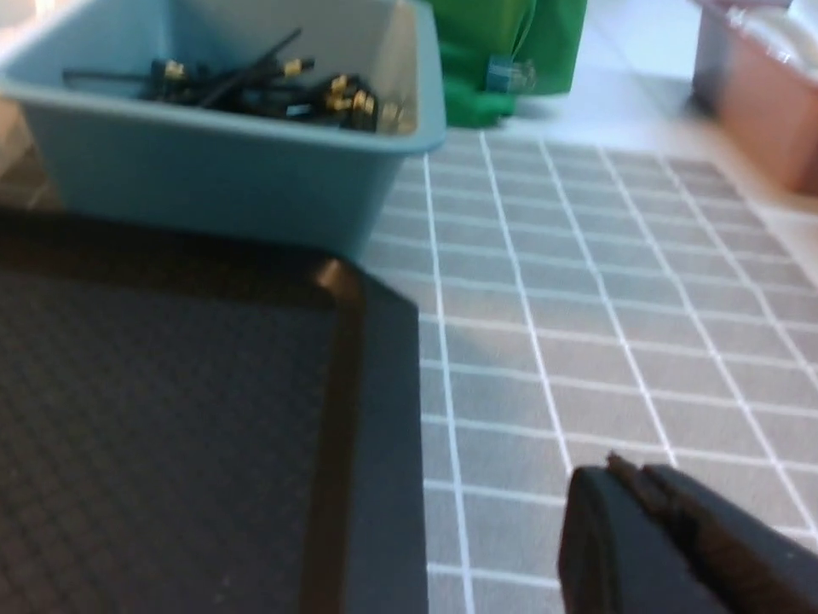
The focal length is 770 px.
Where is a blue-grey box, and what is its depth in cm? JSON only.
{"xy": [223, 170], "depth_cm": 38.0}
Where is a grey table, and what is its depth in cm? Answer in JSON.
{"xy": [631, 341], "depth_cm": 39.5}
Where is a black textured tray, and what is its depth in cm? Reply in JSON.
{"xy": [35, 410], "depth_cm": 30.6}
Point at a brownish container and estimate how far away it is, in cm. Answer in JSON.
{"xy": [776, 110], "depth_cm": 59.4}
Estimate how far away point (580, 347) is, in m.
0.39
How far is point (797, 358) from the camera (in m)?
0.40
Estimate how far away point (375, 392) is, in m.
0.30
